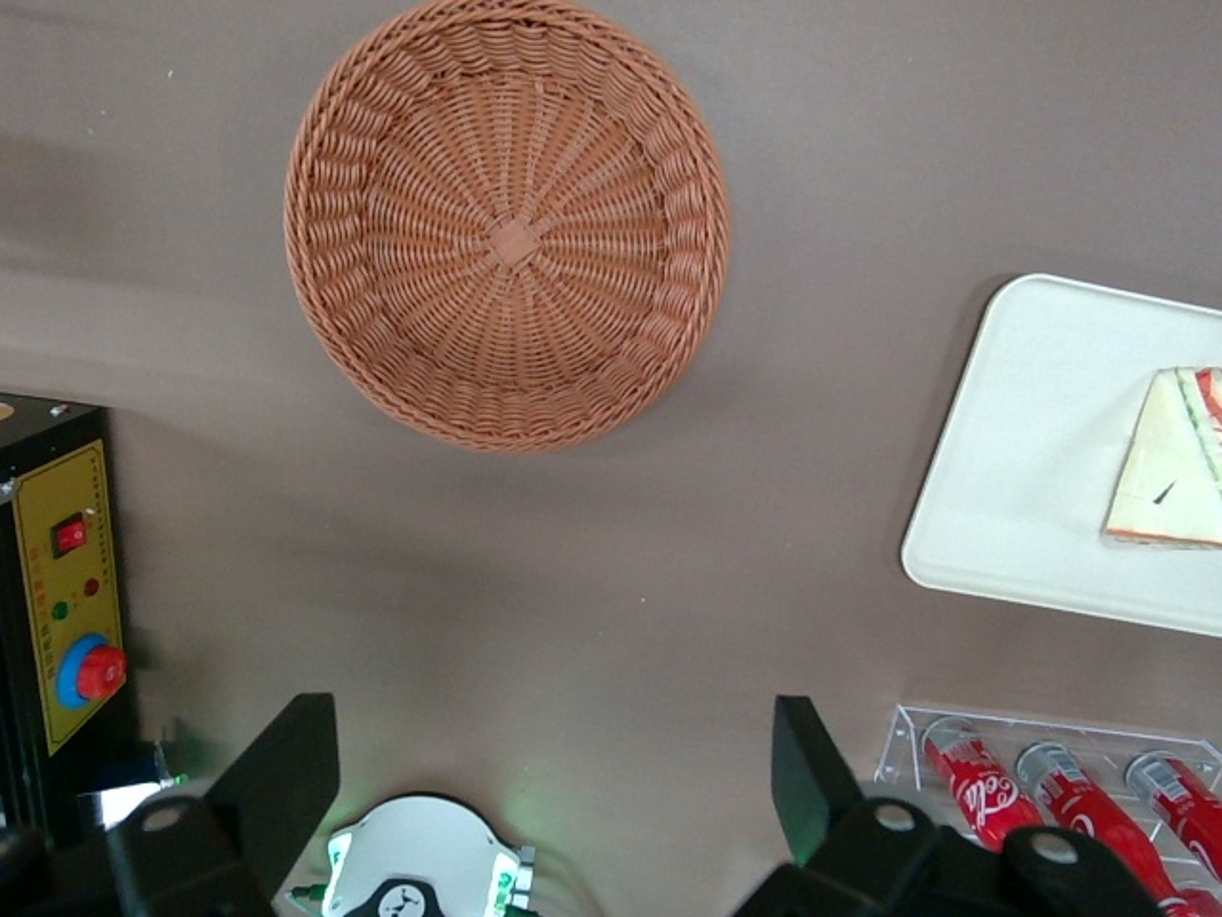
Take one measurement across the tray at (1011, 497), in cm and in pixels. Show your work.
True size: about 27.1 cm
Opposite edges: (1058, 608), (1112, 291)
Apparent size = sqrt((1112 - 1058)^2 + (608 - 291)^2) = 322 px
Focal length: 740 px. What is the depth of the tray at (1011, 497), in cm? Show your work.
Distance = focal length * true size / apparent size = 740 * 27.1 / 322 = 62.3 cm
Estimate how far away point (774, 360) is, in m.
0.572
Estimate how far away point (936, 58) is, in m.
0.500
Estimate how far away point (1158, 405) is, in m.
0.582
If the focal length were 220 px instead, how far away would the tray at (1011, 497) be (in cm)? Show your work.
Distance = focal length * true size / apparent size = 220 * 27.1 / 322 = 18.5 cm
